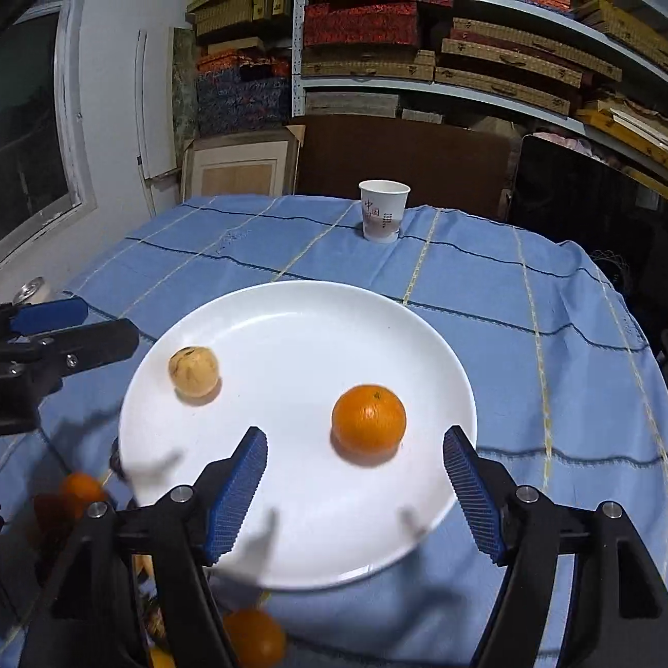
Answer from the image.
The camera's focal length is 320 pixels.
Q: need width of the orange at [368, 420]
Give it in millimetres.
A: Approximately 46 millimetres.
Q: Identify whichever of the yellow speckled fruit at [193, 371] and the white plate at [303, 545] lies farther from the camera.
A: Probably the yellow speckled fruit.
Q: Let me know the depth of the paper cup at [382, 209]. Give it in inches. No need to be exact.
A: About 16 inches.
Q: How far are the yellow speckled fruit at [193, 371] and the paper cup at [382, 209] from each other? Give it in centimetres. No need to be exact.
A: 33 centimetres
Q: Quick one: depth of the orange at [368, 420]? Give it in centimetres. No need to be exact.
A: The orange at [368, 420] sits about 18 centimetres away.
